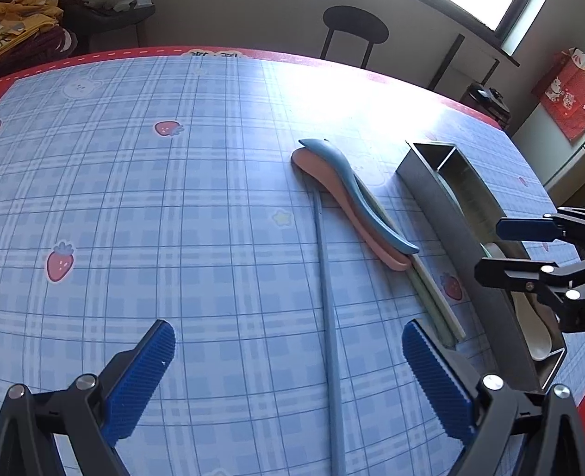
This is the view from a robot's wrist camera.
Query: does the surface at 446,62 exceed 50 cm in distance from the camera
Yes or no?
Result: yes
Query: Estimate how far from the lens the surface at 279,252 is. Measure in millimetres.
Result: about 206 mm
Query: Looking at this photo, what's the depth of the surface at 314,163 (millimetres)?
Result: about 241 mm
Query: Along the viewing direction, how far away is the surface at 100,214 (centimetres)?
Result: about 18.2 cm
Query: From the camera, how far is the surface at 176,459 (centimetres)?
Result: about 11.6 cm
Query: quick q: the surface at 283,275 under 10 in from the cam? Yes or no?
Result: yes
